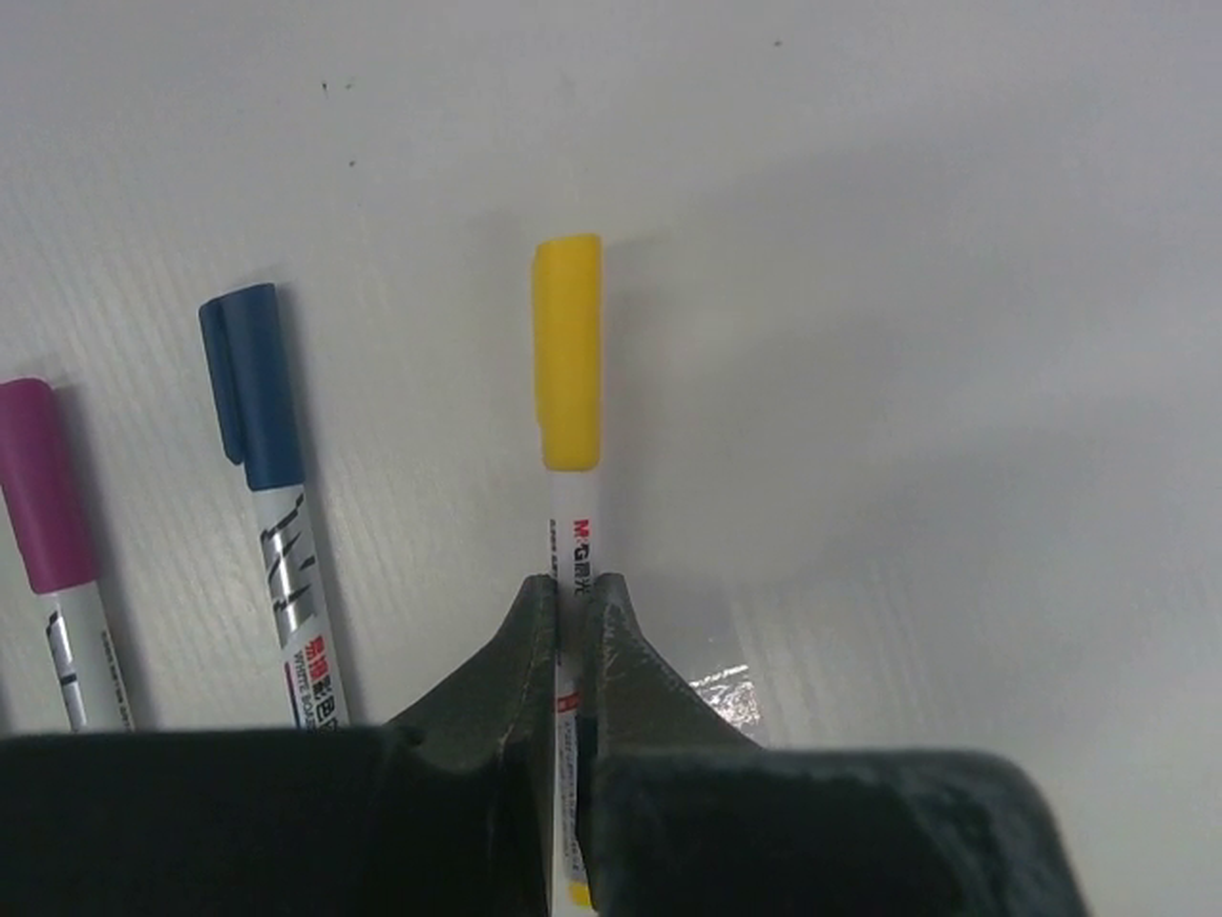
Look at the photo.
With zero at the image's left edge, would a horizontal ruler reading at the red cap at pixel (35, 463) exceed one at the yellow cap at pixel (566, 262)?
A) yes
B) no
B
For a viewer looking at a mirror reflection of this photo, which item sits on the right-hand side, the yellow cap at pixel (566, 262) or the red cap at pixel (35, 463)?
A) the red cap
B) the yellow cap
A
